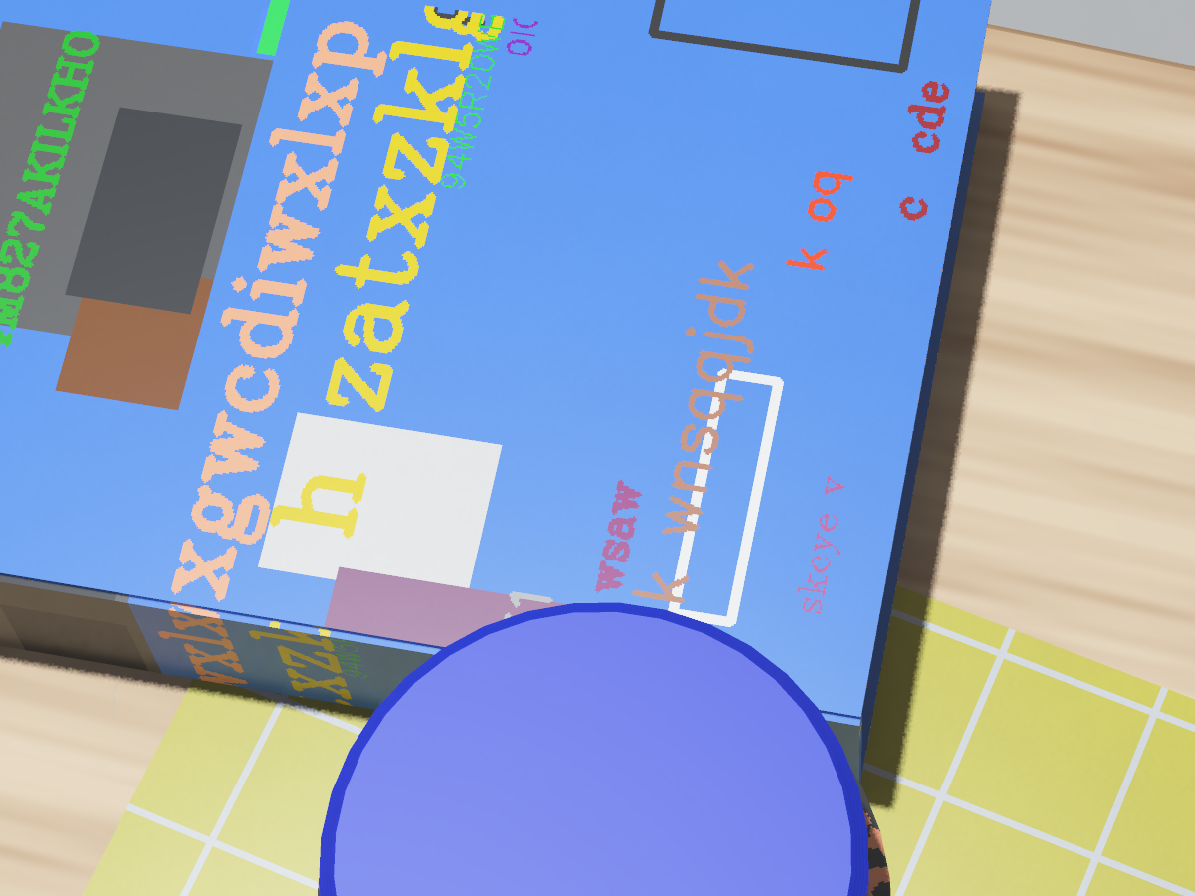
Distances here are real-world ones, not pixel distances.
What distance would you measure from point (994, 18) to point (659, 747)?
0.915 m

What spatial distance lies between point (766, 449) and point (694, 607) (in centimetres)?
2.7

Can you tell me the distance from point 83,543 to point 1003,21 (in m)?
0.827

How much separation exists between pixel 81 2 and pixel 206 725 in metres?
0.114

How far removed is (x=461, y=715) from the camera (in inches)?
16.46

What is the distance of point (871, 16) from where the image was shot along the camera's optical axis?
21.57 inches

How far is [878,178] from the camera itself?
1.760 ft

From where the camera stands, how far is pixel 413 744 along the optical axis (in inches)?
16.42

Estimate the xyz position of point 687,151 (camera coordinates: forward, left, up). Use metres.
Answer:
(0.540, -0.014, 0.044)

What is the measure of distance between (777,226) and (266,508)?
8.6 cm

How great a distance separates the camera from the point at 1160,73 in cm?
57.5

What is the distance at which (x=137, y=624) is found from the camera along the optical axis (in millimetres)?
525

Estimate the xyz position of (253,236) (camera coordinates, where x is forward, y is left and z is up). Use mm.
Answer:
(539, 52, 32)

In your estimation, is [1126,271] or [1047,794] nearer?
[1047,794]

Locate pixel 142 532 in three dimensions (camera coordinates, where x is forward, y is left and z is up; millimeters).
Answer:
(520, 66, -12)

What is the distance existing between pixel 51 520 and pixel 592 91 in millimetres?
104

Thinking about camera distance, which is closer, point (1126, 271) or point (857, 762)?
point (857, 762)

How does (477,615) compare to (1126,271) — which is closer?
(477,615)

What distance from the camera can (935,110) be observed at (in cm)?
54.1

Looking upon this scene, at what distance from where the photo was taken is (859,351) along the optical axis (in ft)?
1.722

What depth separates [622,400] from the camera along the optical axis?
52.4 centimetres
